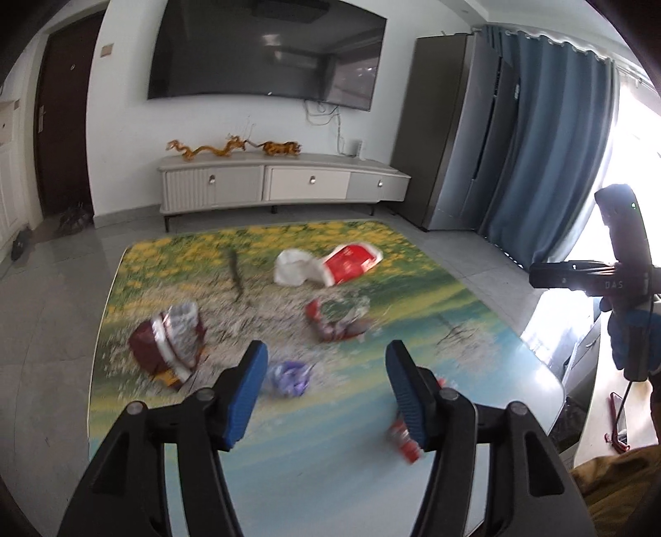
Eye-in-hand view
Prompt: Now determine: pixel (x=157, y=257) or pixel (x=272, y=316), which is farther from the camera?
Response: pixel (x=157, y=257)

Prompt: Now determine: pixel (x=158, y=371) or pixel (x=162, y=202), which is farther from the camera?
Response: pixel (x=162, y=202)

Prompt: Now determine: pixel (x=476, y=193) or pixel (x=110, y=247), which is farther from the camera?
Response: pixel (x=476, y=193)

